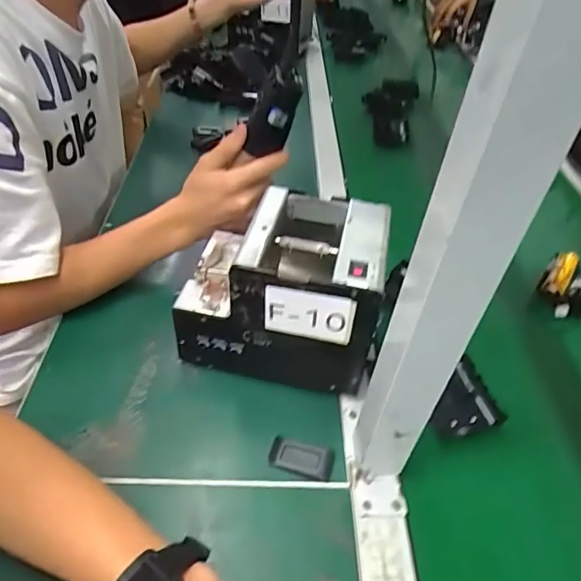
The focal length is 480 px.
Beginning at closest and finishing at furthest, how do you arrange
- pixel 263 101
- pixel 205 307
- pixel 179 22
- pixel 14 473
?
pixel 14 473
pixel 205 307
pixel 263 101
pixel 179 22

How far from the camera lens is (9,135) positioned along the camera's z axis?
42.0cm

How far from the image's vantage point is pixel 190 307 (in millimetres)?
436

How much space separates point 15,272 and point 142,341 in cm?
13.6

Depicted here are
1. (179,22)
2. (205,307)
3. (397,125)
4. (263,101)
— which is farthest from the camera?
(397,125)

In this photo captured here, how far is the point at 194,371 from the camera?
0.483 m

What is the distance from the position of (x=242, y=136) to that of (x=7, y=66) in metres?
0.214

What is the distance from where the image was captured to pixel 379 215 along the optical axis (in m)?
0.428

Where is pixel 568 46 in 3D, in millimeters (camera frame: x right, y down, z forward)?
(103, -90, 178)

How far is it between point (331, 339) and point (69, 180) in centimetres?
36.0

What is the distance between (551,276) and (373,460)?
34.8 cm

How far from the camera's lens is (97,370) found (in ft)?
1.554

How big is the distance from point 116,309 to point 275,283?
0.230 m

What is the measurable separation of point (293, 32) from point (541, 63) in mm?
1102

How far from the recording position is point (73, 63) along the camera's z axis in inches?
20.62

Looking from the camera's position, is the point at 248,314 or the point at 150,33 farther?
the point at 150,33

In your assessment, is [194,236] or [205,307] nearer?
[205,307]

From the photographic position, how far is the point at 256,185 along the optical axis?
52.1cm

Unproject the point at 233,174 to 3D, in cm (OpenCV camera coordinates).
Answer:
(-6.1, -12.4, 51.5)

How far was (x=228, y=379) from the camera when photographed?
0.482 m

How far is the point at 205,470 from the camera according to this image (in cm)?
41.2

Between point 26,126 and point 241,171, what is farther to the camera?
point 241,171

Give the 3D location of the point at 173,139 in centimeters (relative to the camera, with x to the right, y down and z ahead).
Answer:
(-20.6, -26.7, 85.0)
